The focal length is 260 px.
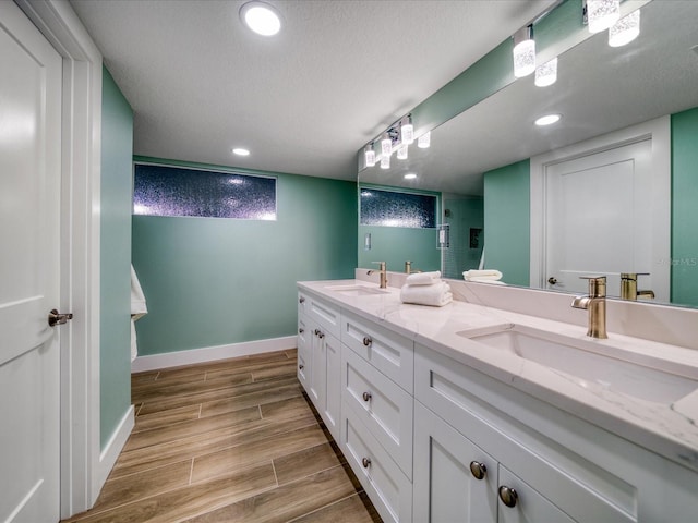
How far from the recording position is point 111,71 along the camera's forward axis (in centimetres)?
138

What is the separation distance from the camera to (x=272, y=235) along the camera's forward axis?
10.1 feet

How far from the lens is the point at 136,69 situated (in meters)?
1.37

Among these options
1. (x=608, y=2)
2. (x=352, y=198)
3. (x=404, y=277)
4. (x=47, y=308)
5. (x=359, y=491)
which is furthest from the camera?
(x=352, y=198)

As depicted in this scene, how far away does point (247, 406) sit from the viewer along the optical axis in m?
1.96

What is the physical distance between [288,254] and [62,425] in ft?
7.38

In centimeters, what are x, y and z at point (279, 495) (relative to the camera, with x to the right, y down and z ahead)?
(-33, 110, 124)

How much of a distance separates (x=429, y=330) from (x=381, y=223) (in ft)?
5.52

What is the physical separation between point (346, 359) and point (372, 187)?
163 cm

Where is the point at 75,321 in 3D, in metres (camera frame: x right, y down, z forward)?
(-1.19, 0.26, 1.15)

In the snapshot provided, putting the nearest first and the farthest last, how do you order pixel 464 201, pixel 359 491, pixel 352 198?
pixel 359 491
pixel 464 201
pixel 352 198

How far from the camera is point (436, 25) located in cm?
110

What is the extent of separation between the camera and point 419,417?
84cm

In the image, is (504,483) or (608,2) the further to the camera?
(608,2)

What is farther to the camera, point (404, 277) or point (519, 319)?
point (404, 277)

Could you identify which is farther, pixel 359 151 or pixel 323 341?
pixel 359 151

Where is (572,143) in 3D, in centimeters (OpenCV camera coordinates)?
(87, -46, 102)

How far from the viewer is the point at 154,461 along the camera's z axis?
1450 millimetres

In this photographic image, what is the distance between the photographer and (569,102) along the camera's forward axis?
1.03 meters

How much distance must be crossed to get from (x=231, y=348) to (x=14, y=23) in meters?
2.67

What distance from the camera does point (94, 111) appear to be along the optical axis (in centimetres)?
120

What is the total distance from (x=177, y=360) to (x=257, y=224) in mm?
1615

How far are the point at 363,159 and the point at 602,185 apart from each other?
178cm
